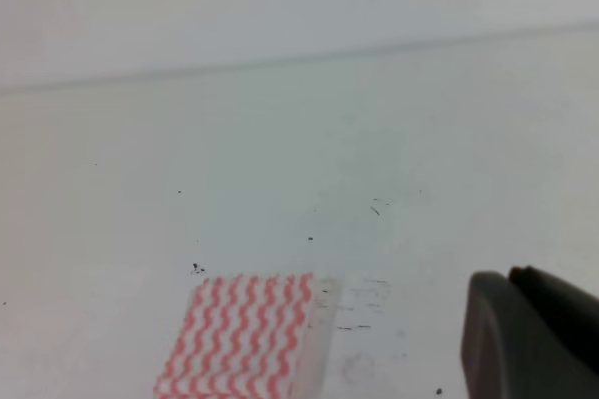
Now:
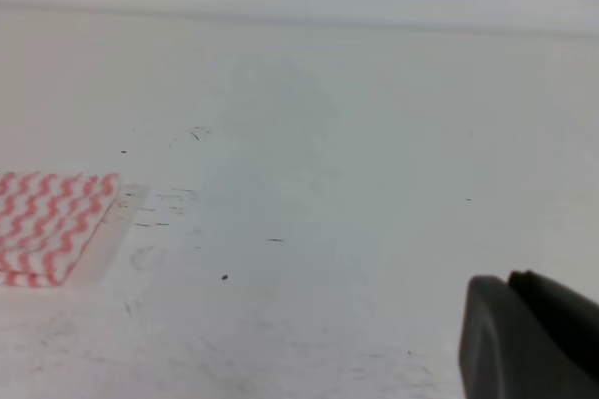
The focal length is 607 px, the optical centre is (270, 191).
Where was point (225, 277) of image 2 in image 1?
[439, 391]
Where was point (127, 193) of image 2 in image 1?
[323, 290]
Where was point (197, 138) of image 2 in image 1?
[376, 214]
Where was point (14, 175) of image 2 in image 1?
[222, 282]
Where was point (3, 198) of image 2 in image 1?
[218, 311]
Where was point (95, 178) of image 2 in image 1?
[292, 279]
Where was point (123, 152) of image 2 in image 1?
[309, 239]
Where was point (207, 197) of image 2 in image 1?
[400, 288]
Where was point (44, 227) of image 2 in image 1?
[259, 340]
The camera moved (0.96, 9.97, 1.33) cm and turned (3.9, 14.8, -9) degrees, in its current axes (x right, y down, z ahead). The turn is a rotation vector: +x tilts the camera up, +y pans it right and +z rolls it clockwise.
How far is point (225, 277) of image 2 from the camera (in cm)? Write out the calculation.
In image 1: (439, 391)
Lens distortion: small
With the camera's turn undone = (439, 391) rotated by (-3.9, -14.8, 9) degrees = (245, 443)
Parallax in y = 443 - 277 = 166 px
Pixels from centre = 443 - 191 = 252 px
Depth = (focal length × move down - pixels from centre × move ahead) / parallax = (607 × 9.97 - 252 × 1.33) / 166 = (6051.79 - 335.16) / 166 = 5716.63 / 166 = 34.4 cm
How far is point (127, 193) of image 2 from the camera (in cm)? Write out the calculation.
In image 1: (323, 290)
Lens distortion: small
With the camera's turn undone = (323, 290) rotated by (-3.9, -14.8, 9) degrees = (145, 330)
Parallax in y = 330 - 193 = 137 px
Pixels from centre = 330 - 191 = 139 px
Depth = (focal length × move down - pixels from centre × move ahead) / parallax = (607 × 9.97 - 139 × 1.33) / 137 = (6051.79 - 184.87) / 137 = 5866.92 / 137 = 42.8 cm
